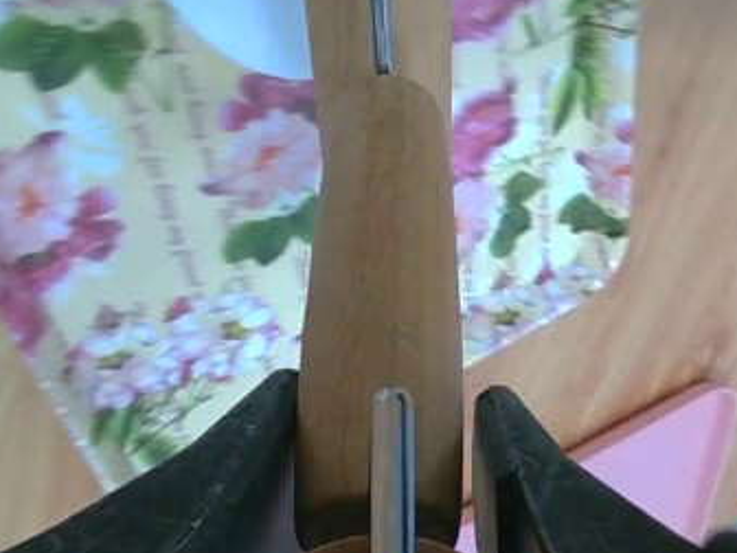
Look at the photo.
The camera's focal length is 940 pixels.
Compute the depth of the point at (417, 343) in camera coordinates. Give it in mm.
Estimated at 138 mm.
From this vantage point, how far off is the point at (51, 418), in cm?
About 29.7 cm from the camera.
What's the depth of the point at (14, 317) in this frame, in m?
The camera is 0.254 m from the point at (14, 317).
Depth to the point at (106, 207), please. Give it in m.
The depth is 0.263 m.
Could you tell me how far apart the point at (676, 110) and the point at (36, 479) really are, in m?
About 0.271 m.
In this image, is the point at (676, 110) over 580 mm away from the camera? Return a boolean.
false
